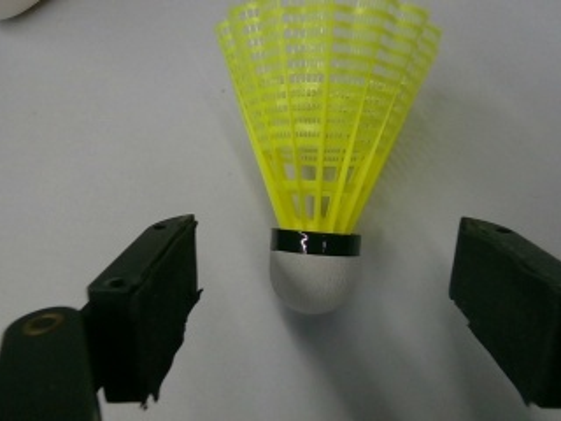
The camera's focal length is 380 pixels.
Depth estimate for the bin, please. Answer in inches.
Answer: can't see any bin
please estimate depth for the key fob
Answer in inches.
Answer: no key fob visible
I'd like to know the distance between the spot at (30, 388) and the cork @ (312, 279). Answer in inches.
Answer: 2.7
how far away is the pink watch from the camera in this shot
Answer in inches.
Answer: no pink watch visible
